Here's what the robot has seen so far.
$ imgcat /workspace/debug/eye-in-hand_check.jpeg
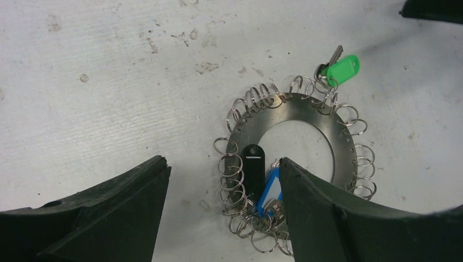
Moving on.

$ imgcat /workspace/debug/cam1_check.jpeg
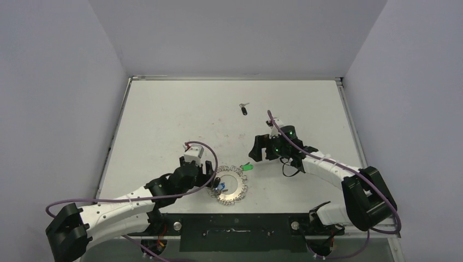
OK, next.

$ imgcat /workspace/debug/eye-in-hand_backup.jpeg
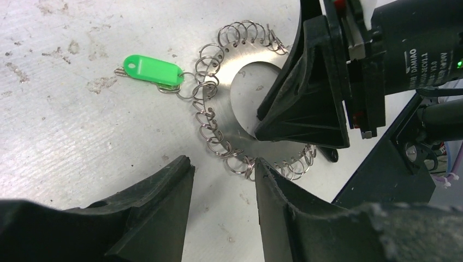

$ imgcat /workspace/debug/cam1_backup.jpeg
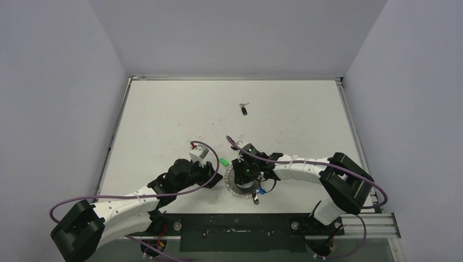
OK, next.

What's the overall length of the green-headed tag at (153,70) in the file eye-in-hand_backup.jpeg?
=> Around 0.05 metres
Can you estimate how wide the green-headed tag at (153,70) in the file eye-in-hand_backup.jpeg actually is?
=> Around 0.02 metres
